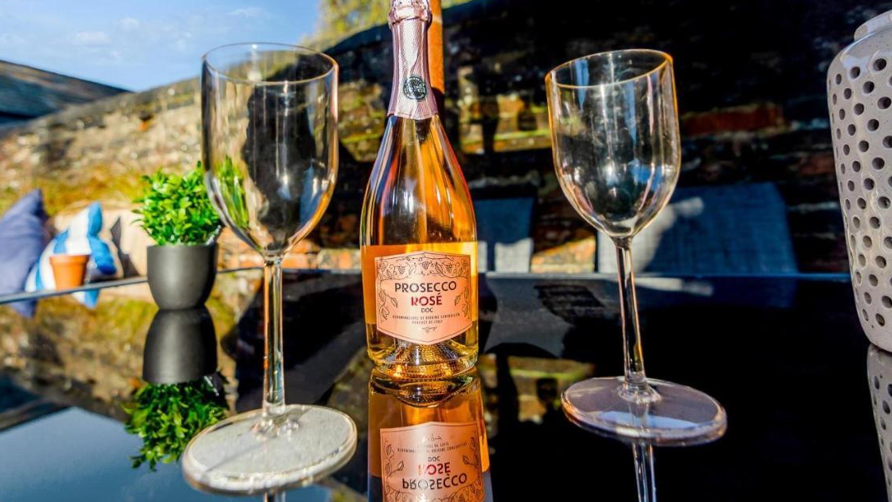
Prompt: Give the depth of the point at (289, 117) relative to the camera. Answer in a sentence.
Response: Relative to the camera, the point at (289, 117) sits at a depth of 33.2 cm.

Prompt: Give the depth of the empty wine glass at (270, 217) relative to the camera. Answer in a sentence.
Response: Relative to the camera, the empty wine glass at (270, 217) sits at a depth of 32.4 cm.

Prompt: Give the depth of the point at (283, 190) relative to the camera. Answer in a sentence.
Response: Relative to the camera, the point at (283, 190) sits at a depth of 32.7 cm.

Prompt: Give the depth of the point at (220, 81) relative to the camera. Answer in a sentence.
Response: Relative to the camera, the point at (220, 81) sits at a depth of 33.2 cm.

